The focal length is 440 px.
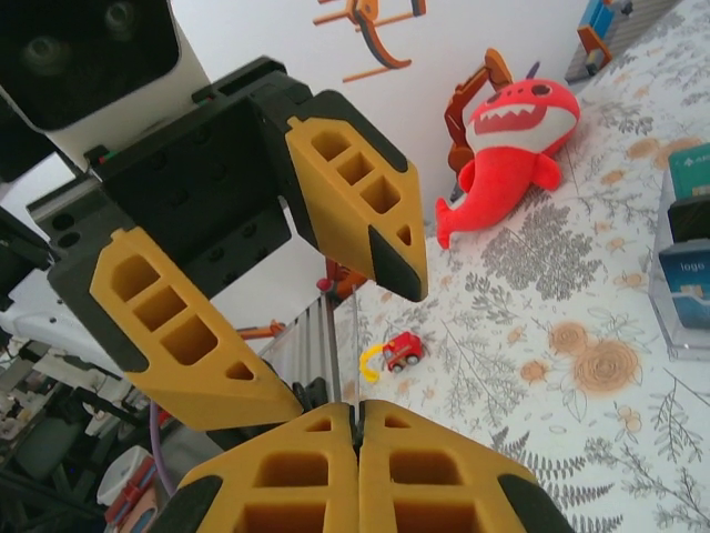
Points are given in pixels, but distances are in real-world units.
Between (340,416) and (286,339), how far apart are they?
2.310ft

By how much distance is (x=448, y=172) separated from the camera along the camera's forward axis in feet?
2.316

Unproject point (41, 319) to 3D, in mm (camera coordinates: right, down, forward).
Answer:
(-279, 48, 385)

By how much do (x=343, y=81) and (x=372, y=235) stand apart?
0.561m

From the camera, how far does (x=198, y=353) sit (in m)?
0.114

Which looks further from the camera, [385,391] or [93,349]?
[385,391]

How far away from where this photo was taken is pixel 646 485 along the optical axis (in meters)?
0.251

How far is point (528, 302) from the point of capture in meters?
0.411

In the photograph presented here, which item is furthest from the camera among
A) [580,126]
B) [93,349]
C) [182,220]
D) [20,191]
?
[20,191]

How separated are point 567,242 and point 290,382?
43.0 cm

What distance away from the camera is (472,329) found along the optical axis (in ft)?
1.455

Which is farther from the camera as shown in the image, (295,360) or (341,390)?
(295,360)

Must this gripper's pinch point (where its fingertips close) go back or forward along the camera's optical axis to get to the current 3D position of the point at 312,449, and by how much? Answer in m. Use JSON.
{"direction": "back", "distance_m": 0.023}

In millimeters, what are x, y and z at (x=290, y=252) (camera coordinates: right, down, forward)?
(-111, -22, 735)

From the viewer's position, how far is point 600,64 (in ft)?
2.160

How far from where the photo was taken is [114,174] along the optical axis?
4.99 inches

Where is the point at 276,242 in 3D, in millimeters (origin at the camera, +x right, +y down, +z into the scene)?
(-34, -10, 187)

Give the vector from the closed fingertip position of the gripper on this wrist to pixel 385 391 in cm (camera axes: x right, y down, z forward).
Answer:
(3.2, 10.4, 38.6)

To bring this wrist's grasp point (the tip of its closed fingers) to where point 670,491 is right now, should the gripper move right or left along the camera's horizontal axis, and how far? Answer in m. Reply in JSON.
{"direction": "right", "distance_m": 0.175}

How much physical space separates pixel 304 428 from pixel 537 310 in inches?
14.31

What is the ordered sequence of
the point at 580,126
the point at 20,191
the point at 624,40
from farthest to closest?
the point at 624,40, the point at 20,191, the point at 580,126

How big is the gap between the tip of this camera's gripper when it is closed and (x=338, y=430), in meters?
0.017

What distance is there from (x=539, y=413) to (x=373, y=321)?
29.1 centimetres

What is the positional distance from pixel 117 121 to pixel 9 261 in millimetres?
350

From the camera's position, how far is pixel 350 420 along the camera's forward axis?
81 millimetres

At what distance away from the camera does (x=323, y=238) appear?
165 millimetres
